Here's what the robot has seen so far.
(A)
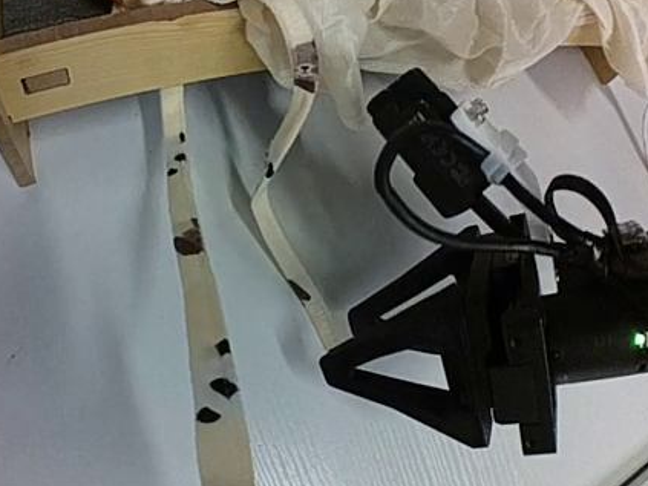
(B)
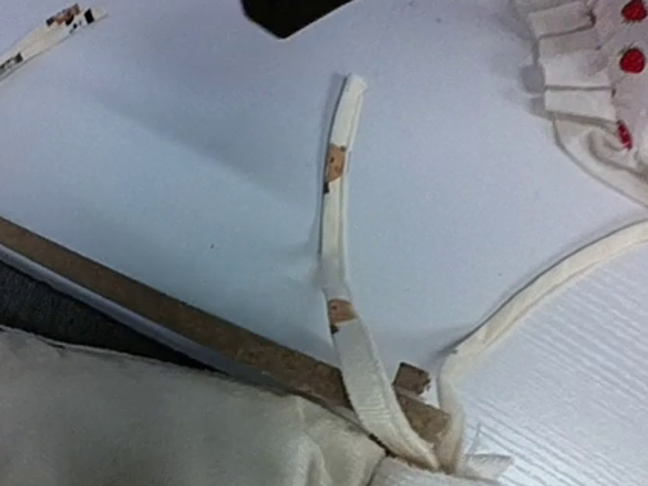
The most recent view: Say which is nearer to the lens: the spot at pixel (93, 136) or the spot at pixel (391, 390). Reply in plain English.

The spot at pixel (391, 390) is closer.

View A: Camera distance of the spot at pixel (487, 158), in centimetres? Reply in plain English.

18.1 cm or so.

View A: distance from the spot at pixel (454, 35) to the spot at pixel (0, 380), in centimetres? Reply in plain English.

The distance is about 29.2 cm.

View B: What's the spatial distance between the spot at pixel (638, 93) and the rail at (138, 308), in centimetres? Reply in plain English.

Straight line: 26.2 cm.

